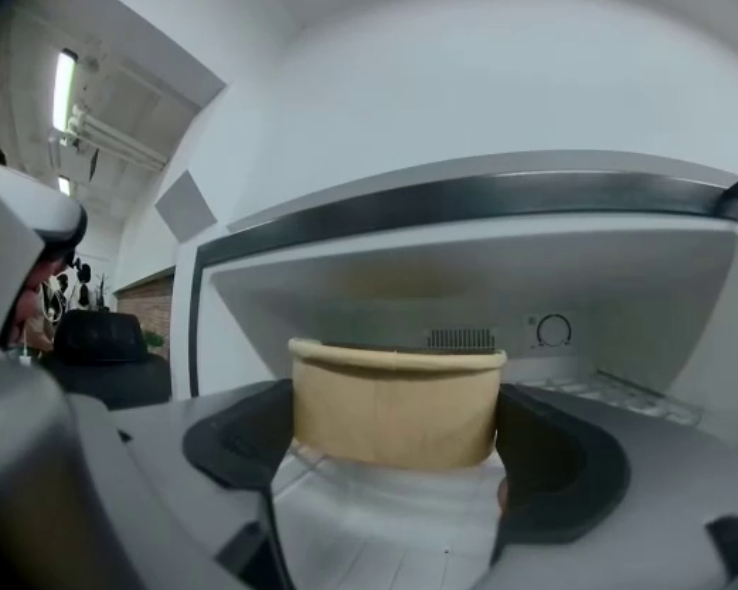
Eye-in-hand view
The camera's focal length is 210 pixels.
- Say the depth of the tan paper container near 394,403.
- 0.064 metres
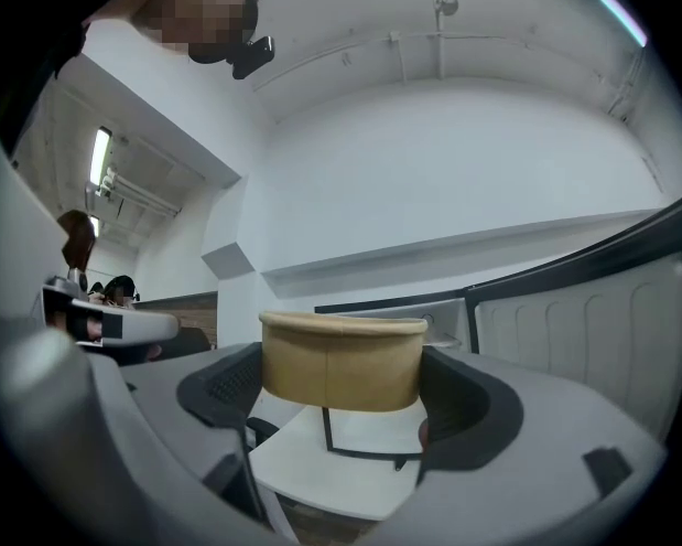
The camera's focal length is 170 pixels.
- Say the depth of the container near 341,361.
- 0.065 metres
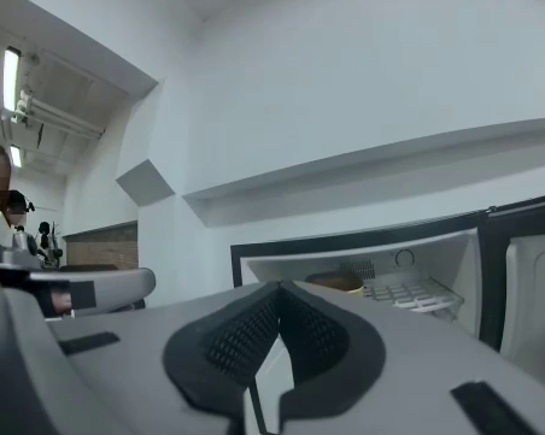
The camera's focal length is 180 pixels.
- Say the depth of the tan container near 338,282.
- 0.412 metres
